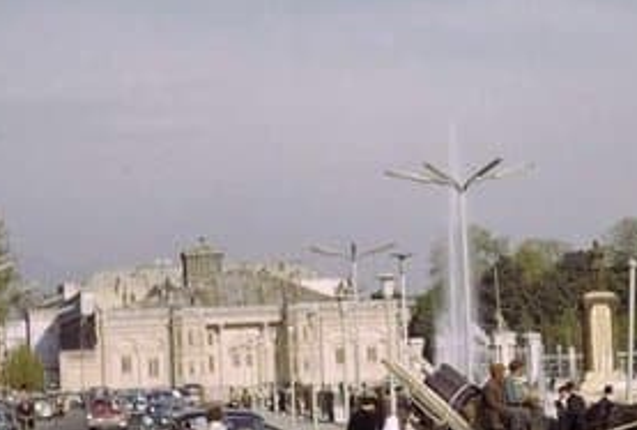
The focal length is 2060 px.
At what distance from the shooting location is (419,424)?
3199 cm

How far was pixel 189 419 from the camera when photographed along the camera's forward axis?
38.4 metres

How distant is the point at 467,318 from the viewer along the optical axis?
64.3 meters

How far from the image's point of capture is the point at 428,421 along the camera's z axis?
104 feet

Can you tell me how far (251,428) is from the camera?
140 feet

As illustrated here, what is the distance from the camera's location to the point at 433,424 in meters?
31.7

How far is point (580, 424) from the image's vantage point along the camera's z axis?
30589 millimetres

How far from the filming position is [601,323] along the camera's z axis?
2345 inches

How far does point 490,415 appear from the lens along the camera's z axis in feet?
100
